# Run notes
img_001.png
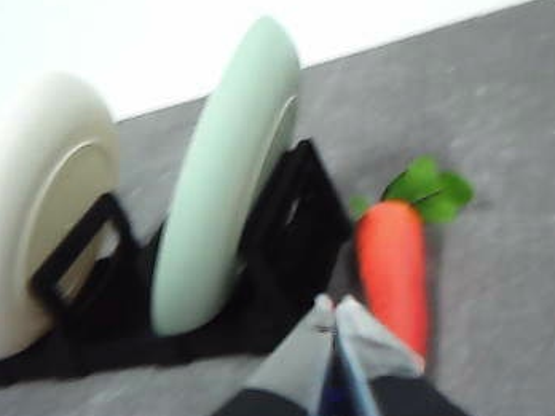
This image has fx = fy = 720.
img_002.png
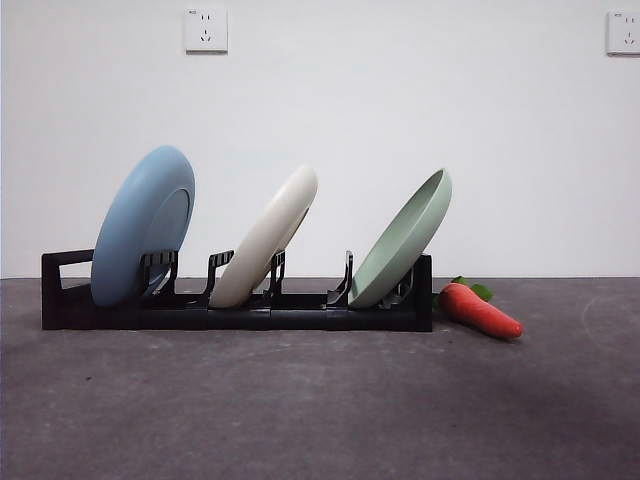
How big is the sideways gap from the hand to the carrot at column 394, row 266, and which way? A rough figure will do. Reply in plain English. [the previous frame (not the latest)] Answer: Best guess: 3 cm right.
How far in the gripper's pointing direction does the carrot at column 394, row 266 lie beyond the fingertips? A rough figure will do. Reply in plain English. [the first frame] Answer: Approximately 24 cm.
